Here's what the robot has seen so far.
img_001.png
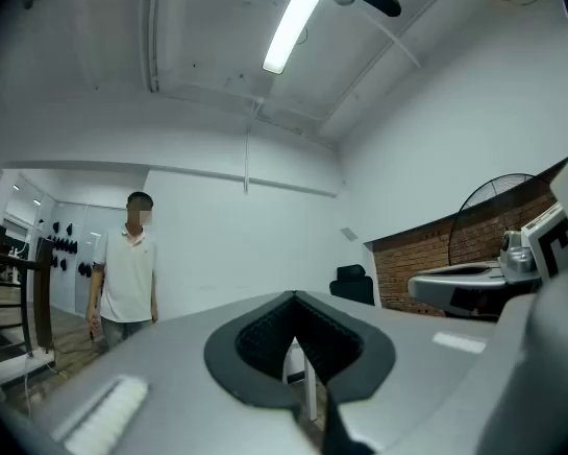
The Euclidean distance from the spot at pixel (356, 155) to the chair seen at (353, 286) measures 1.82 m.
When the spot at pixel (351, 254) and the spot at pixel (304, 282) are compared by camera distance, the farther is the spot at pixel (351, 254).
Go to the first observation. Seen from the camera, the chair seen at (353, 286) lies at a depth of 1.68 m.
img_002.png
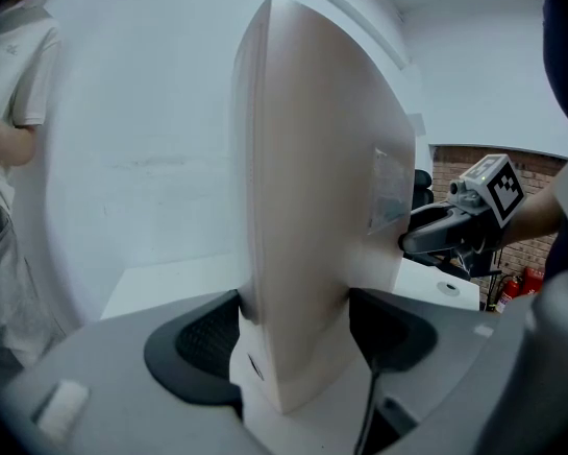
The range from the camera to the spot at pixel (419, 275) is 0.35 m.
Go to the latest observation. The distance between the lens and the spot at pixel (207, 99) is 0.35 m.
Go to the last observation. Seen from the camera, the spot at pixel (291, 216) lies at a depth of 0.06 m.
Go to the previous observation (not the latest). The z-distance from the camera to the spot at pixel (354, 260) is 1.91 m.
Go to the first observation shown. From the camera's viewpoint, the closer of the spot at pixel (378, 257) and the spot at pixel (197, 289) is the spot at pixel (197, 289).
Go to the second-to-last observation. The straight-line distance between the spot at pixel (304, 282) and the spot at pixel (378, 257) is 1.03 m.
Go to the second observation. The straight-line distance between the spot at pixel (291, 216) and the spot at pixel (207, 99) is 0.51 m.
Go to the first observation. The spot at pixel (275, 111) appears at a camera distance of 1.91 m.
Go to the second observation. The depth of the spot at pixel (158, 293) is 0.30 m.
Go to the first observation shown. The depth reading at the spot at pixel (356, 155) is 2.04 m.
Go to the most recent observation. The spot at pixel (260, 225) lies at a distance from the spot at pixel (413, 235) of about 0.18 m.
